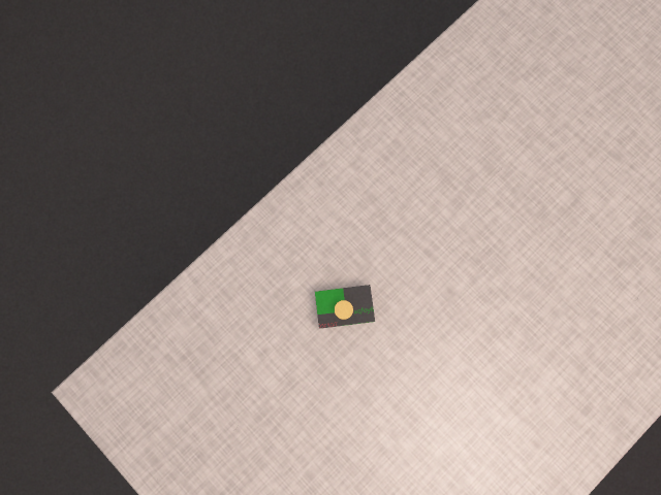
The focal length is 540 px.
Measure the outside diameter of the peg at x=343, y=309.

0.021 m

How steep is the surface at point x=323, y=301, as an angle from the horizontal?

0 degrees

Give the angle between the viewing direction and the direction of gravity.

10 degrees

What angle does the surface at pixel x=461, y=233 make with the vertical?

90 degrees

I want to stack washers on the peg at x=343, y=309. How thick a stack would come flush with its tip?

0.009 m

